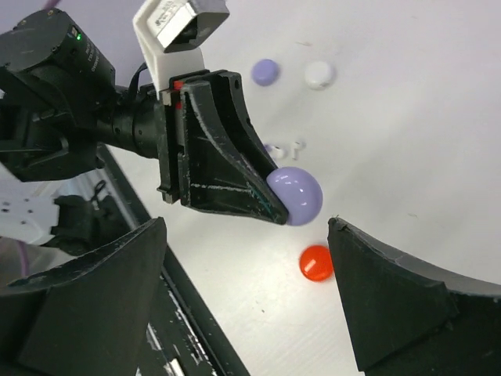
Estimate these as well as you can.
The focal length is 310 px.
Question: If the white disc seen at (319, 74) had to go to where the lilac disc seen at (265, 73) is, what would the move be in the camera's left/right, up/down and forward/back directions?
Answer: left: 8.7 centimetres; up: 1.8 centimetres; forward: 4.4 centimetres

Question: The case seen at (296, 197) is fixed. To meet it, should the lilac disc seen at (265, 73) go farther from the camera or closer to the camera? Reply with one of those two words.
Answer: closer

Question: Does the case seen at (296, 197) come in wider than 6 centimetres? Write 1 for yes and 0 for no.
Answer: 0

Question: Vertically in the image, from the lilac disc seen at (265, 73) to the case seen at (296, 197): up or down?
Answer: down

